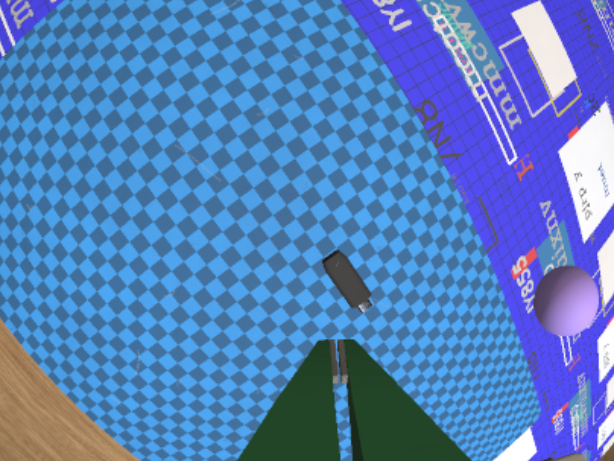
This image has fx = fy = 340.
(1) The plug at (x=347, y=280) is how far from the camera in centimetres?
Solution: Around 18.9 centimeters.
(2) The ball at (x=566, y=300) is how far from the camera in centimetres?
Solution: Around 19.2 centimeters.
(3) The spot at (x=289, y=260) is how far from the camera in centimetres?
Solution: Around 18.8 centimeters.
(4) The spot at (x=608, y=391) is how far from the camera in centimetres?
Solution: Around 31.9 centimeters.
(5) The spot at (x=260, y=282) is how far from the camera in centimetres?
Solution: Around 18.7 centimeters.
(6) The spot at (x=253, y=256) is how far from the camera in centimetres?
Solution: Around 18.3 centimeters.
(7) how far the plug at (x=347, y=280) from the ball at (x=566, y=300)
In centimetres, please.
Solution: Around 16.4 centimeters.
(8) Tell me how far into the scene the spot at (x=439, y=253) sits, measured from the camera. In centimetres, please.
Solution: Around 20.7 centimeters.
